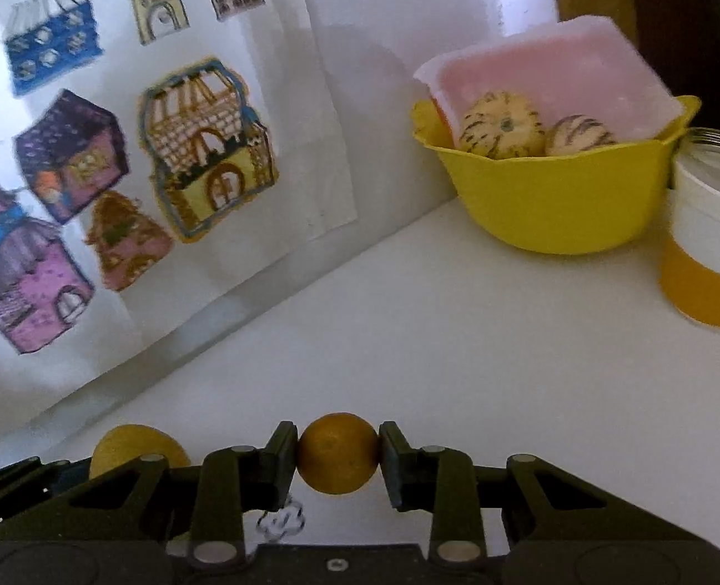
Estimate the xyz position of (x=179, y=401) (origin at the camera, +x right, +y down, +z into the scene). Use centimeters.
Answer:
(-12.0, 7.1, 24.9)

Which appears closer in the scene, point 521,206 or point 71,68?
point 71,68

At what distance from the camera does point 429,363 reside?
0.758 ft

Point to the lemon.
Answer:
[134,447]

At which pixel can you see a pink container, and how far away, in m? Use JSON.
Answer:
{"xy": [555, 72], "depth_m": 0.229}

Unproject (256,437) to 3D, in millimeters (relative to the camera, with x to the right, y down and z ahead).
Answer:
(-58, 80, 216)

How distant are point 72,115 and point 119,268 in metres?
0.096

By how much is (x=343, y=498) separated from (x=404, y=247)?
0.676 ft

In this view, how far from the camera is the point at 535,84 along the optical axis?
0.231 metres

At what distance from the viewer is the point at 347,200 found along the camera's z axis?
0.312 meters

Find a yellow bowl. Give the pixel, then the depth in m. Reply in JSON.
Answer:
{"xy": [555, 200], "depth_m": 0.217}

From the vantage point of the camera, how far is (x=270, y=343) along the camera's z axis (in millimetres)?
276

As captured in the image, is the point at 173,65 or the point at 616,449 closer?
the point at 616,449

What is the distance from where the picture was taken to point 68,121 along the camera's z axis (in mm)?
168

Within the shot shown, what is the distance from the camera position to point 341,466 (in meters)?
0.119

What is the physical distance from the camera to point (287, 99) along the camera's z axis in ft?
0.826

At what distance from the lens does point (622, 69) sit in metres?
0.211

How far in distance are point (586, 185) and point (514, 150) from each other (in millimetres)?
45

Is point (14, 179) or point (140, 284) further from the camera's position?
point (140, 284)

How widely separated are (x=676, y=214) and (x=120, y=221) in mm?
325
